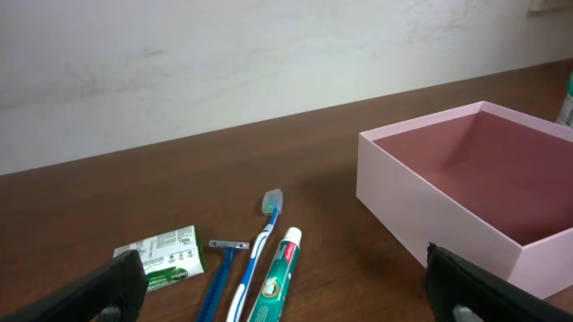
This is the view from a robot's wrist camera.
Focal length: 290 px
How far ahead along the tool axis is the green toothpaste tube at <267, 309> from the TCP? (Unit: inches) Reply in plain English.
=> The approach depth from the fingertips to the green toothpaste tube at <267, 309> is about 3.7 inches.
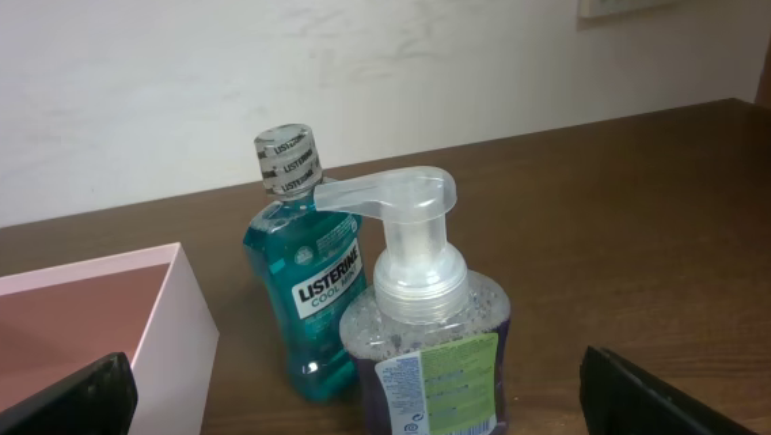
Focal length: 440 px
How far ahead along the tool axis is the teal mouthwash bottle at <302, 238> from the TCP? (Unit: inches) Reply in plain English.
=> The approach depth from the fingertips to the teal mouthwash bottle at <302, 238> is about 5.4 inches.
